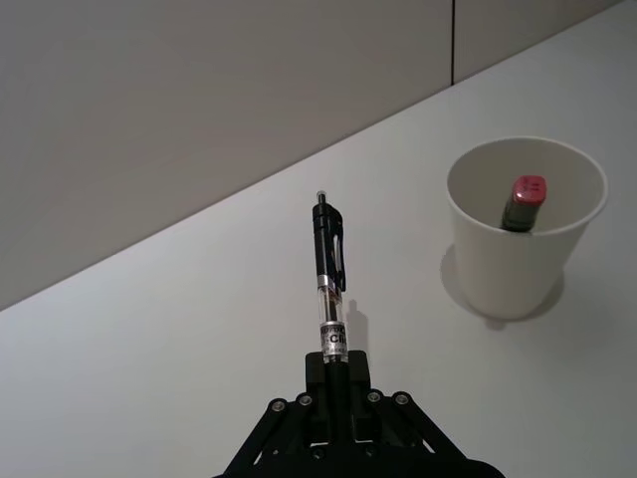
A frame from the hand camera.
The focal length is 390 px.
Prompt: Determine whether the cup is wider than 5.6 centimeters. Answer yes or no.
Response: Yes

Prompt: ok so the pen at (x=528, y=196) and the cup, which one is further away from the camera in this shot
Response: cup

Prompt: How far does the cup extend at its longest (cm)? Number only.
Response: 12.1

